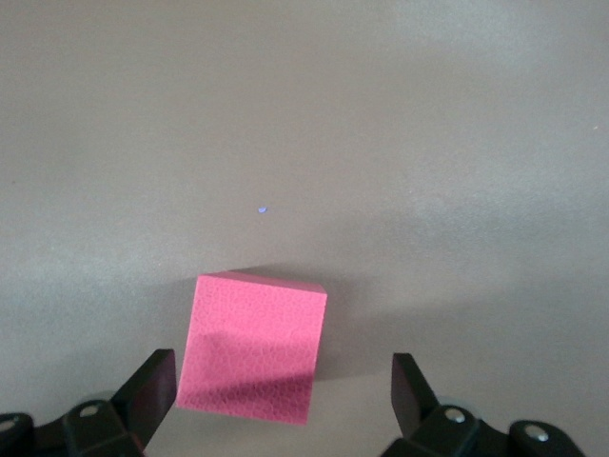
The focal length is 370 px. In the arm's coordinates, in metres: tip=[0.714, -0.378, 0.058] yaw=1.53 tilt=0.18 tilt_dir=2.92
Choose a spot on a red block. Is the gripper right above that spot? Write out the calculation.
Red block: at (252, 347)
Where the gripper would land: (284, 371)
Gap right in the picture ≈ -0.014 m
Gap up in the picture ≈ 0.010 m
Picture right, in the arm's axes = (cos(yaw), sin(yaw)) = (cos(1.53), sin(1.53)) = (0.041, 0.999)
Picture up, in the arm's axes = (-sin(yaw), cos(yaw)) = (-0.999, 0.041)
Move = gap right · picture right + gap up · picture up = -0.014 · (0.041, 0.999) + 0.010 · (-0.999, 0.041) = (-0.011, -0.014) m
Target = tip + move = (0.714, -0.378) + (-0.011, -0.014) = (0.703, -0.392) m
Distance to move = √((-0.011)² + (-0.014)²) = 0.018 m
Lined up (within 0.02 m)? 0.018 < 0.02, so yes
